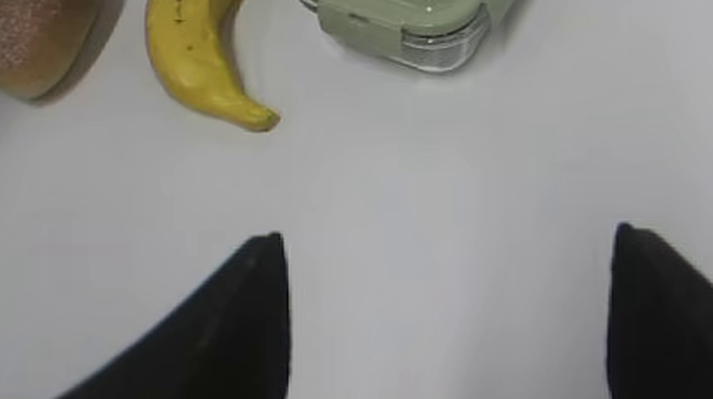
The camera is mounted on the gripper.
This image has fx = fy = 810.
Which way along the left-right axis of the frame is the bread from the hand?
Left
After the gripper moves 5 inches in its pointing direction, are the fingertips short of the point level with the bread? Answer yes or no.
Yes
